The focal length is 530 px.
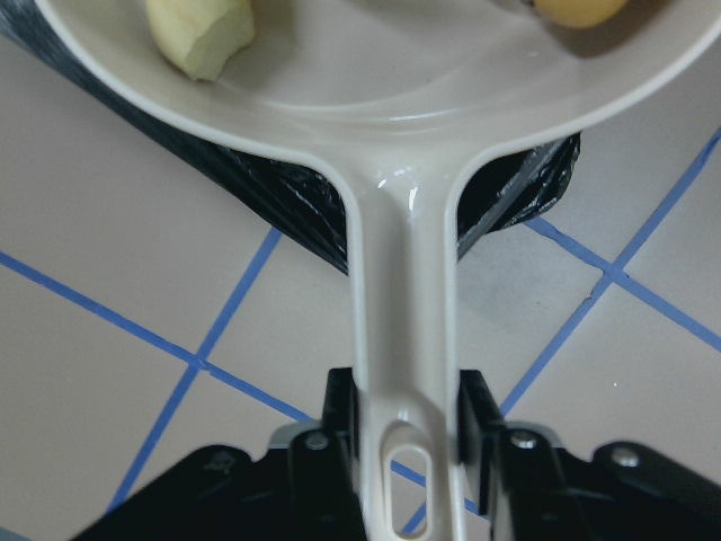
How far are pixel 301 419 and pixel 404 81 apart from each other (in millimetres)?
321

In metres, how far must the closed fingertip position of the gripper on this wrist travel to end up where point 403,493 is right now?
0.35

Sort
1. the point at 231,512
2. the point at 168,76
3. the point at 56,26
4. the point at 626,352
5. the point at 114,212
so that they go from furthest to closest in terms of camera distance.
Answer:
the point at 626,352
the point at 114,212
the point at 168,76
the point at 56,26
the point at 231,512

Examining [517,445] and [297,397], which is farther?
[297,397]

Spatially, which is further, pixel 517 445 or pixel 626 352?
pixel 626 352

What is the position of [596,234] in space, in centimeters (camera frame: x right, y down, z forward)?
(17.3, -2.6, 40.0)

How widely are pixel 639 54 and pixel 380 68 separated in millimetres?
86

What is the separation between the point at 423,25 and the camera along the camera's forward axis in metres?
0.19

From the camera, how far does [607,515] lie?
0.318 ft

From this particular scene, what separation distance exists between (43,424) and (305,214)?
323 mm

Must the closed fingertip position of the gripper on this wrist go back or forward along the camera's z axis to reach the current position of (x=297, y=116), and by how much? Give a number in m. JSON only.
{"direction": "forward", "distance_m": 0.034}

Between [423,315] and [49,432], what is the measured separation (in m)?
0.42

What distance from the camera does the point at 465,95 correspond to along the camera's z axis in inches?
7.75

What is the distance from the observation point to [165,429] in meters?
0.44

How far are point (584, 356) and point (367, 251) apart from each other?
0.34 m

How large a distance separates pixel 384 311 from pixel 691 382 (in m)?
0.40

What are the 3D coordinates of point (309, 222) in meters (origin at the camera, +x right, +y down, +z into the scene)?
(-0.033, -0.026, 0.290)

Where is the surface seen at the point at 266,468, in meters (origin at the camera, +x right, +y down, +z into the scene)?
(-0.021, 0.040, 0.106)

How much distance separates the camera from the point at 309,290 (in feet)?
1.34

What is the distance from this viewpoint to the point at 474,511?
0.43 meters

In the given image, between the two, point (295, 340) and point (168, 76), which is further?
point (295, 340)

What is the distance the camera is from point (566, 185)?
0.35 metres

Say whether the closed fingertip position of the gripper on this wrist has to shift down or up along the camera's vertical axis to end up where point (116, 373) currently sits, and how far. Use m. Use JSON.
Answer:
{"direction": "down", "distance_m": 0.046}

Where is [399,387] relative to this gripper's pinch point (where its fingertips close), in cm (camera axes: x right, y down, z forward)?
(-0.3, -0.4, -0.6)

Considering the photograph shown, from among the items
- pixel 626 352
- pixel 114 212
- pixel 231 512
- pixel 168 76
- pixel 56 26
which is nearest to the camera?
pixel 231 512

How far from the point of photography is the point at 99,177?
1.250 ft

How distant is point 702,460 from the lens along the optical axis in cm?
46.1
